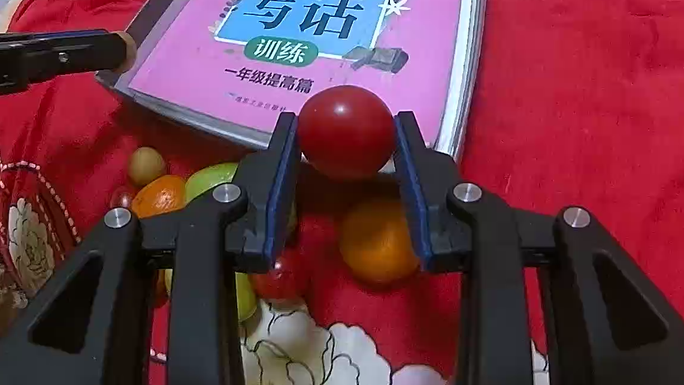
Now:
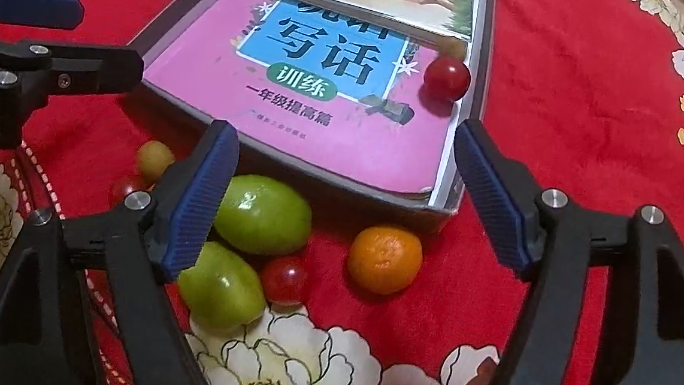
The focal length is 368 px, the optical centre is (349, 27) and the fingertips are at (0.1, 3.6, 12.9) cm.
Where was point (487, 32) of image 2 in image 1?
out of view
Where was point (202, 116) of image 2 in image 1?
[180, 111]
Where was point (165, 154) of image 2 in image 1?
[154, 158]
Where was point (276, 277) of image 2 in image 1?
[263, 273]
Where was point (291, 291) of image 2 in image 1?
[280, 287]
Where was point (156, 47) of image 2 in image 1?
[140, 54]
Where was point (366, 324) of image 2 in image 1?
[371, 318]
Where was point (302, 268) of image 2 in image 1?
[291, 259]
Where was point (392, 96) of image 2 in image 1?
[380, 43]
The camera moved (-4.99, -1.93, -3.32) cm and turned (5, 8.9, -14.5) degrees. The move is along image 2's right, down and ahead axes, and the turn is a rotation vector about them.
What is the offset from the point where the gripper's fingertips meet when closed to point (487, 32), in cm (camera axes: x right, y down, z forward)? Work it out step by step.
In image 1: out of view, so can't triangulate
Estimated depth ≈ 27.8 cm
Right of the camera ≈ 11.0 cm
Down from the camera ≈ 0.3 cm
Offset = (right, down, depth) - fingertips = (11.0, 0.3, 27.8) - (0.1, 3.6, 12.9) = (10.9, -3.3, 14.9) cm
Between the fingers? no
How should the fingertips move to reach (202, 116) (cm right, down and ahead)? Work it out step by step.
In image 1: (180, 111)
Lens distortion: too large to triangulate
Estimated depth ≈ 18.7 cm
Right of the camera ≈ -8.1 cm
Down from the camera ≈ 4.8 cm
Offset = (right, down, depth) - fingertips = (-8.1, 4.8, 18.7) - (0.1, 3.6, 12.9) = (-8.2, 1.2, 5.8) cm
Between the fingers? no
